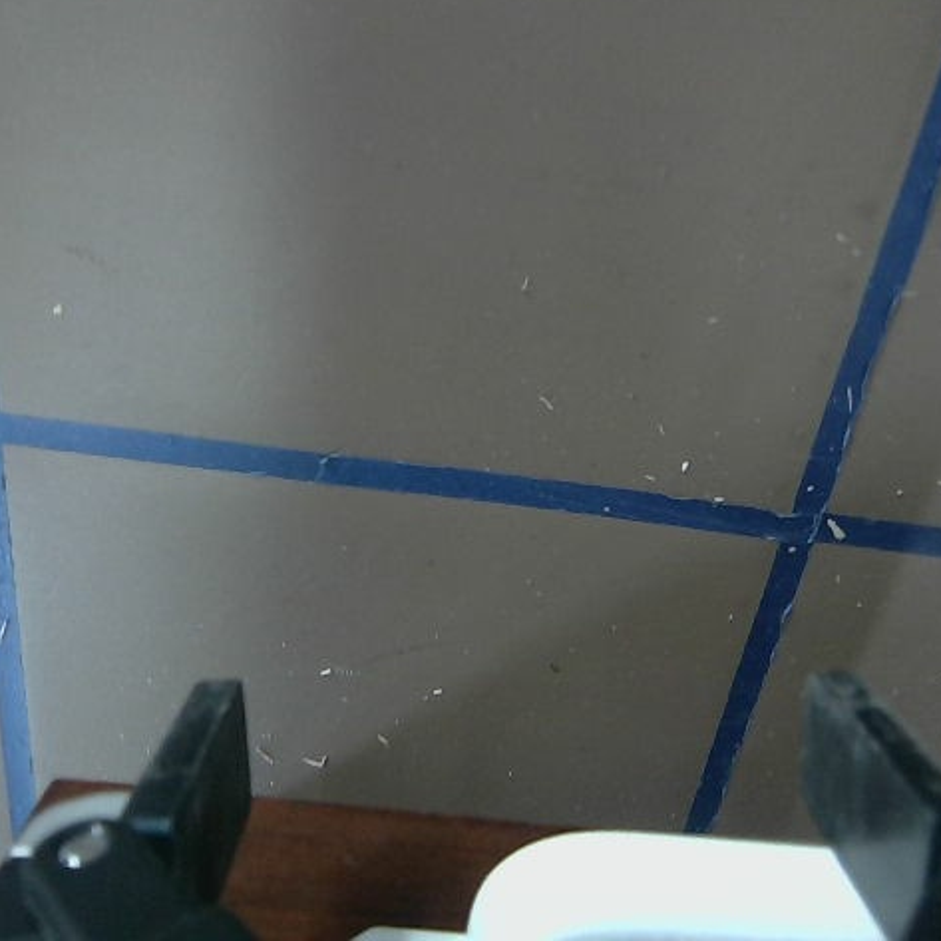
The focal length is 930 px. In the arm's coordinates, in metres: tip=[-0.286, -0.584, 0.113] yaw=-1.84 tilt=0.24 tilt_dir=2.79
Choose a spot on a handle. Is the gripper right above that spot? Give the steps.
Handle: pixel (681, 894)
Where the gripper would land: (513, 425)
Gap right in the image ≈ 0.033 m
Gap up in the image ≈ -0.058 m
Image right, in the arm's axes = (cos(yaw), sin(yaw)) = (cos(-1.84), sin(-1.84)) = (-0.266, -0.964)
Image up, in the arm's axes = (-sin(yaw), cos(yaw)) = (0.964, -0.266)
Move = gap right · image right + gap up · image up = 0.033 · (-0.266, -0.964) + (-0.058) · (0.964, -0.266) = (-0.065, -0.016) m
Target = tip + move = (-0.286, -0.584) + (-0.065, -0.016) = (-0.351, -0.600) m
Distance to move = √((-0.065)² + (-0.016)²) = 0.067 m
Lined up (within 0.02 m)? 0.067 ≥ 0.02, so no
